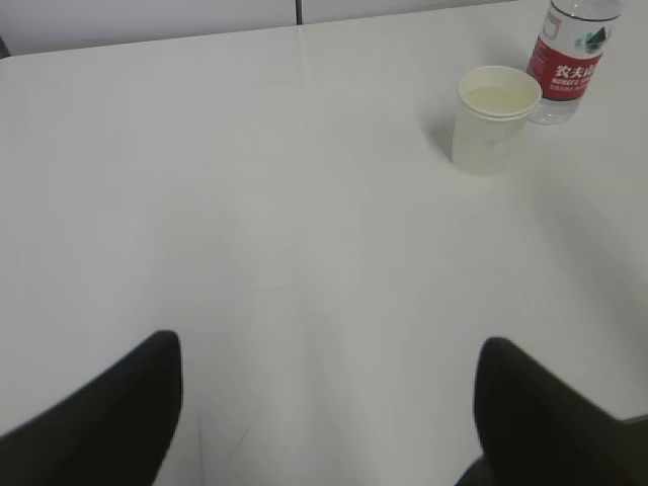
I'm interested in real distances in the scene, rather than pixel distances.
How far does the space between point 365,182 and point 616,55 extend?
0.38 metres

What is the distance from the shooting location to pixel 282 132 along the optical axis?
1.751ft

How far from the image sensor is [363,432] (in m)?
0.33

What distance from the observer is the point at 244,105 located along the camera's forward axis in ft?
1.86

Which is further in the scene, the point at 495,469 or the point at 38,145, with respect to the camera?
the point at 38,145

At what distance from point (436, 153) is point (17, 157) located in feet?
1.41

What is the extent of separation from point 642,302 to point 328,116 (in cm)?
34.0

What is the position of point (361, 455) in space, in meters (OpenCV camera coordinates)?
(0.024, 0.146, 0.320)

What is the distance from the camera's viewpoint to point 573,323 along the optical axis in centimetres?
37.4

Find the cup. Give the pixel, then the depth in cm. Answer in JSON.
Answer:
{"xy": [494, 119], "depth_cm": 41.2}

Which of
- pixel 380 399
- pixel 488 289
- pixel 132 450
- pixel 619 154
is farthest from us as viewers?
pixel 619 154

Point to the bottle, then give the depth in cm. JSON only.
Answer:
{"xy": [569, 56], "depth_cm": 45.1}

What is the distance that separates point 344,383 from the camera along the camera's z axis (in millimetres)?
351

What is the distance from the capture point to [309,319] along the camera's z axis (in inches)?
15.13

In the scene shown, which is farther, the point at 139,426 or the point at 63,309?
the point at 63,309

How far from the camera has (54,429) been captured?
0.08 meters

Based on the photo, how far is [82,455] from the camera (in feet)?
0.24

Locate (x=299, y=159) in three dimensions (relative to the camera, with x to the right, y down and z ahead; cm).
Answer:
(-2.5, -6.8, 50.4)

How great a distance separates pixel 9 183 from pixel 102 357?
0.774 feet
